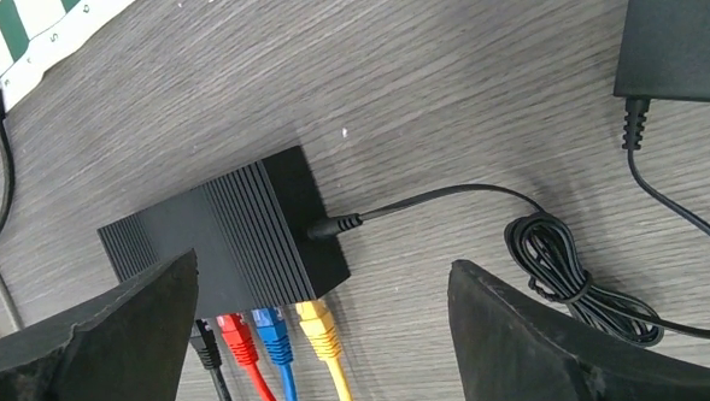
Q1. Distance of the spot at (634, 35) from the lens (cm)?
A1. 14.2 centimeters

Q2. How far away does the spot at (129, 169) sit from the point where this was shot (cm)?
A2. 30.6 centimeters

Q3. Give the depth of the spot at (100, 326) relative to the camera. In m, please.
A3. 0.089 meters

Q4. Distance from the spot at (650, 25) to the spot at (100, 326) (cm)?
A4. 14.8 centimeters

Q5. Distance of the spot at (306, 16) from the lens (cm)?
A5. 21.9 centimeters

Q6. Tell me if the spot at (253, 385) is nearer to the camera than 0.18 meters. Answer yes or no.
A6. no

